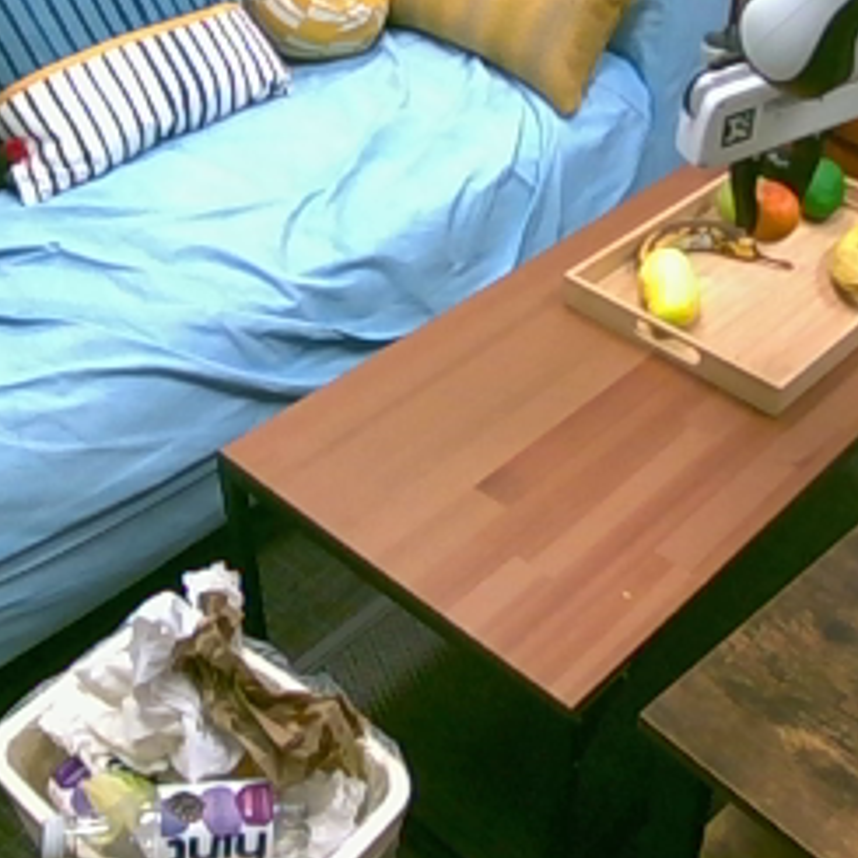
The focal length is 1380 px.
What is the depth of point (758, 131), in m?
1.13
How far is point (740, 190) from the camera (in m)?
1.19
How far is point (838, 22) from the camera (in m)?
0.90
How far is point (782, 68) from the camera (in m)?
0.94
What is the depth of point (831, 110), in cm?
116.3
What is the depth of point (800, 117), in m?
1.15
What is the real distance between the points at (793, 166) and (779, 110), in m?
0.09
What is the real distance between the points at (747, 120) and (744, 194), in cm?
8.8
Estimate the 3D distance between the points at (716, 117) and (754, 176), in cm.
10.0
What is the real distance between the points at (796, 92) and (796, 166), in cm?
25.0
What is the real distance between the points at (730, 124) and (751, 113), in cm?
2.1
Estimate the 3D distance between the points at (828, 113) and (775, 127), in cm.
5.7
